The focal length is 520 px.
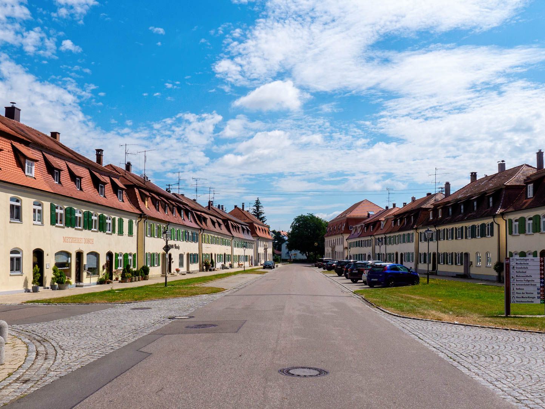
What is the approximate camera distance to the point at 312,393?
691 centimetres

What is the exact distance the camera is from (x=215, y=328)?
43.7 ft

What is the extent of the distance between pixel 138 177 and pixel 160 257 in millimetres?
10493

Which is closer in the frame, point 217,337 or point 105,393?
point 105,393

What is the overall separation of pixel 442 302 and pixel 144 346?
47.9ft

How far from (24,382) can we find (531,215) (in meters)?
36.9

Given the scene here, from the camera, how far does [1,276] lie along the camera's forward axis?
2443cm

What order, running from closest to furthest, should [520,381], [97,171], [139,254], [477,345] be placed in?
[520,381]
[477,345]
[97,171]
[139,254]

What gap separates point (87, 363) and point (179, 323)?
5.50 m

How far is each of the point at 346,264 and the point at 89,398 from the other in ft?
160

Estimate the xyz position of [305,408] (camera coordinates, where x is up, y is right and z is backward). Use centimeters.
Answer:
(-244, 39, -619)

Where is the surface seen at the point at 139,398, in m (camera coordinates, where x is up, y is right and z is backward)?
(-2.48, -1.70, -6.61)

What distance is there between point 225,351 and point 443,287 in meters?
25.1

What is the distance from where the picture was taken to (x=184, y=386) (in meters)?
7.21

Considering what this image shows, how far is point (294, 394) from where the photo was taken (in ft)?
22.4

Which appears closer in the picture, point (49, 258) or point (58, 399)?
point (58, 399)

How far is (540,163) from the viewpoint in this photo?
4547 cm

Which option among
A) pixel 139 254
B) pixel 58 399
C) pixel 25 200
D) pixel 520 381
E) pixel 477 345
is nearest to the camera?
pixel 58 399

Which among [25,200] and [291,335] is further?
[25,200]

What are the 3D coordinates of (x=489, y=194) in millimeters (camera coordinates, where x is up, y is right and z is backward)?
(815, 18345, -44184)

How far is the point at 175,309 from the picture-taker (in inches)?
733

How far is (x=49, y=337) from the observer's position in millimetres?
11894

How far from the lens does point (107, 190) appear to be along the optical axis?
38839mm
